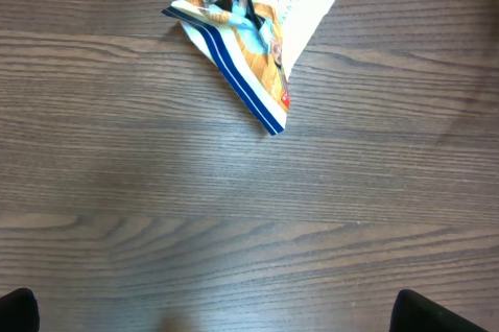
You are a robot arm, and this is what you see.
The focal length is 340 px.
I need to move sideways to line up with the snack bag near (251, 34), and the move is 3.0 cm right.
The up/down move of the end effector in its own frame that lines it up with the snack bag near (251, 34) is 6.5 cm up.
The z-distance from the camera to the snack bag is 23.9 cm.
